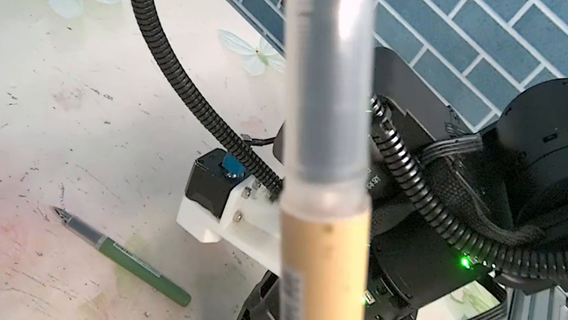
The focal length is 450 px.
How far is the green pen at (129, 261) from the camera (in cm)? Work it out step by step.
True size: about 12.4 cm
Edges: (55, 211), (189, 302)
Apparent size = sqrt((189 - 55)^2 + (302 - 211)^2) = 162 px
Distance = focal length * true size / apparent size = 450 * 12.4 / 162 = 34.4 cm
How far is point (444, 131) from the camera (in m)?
0.19
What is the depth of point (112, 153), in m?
0.42
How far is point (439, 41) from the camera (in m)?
0.62
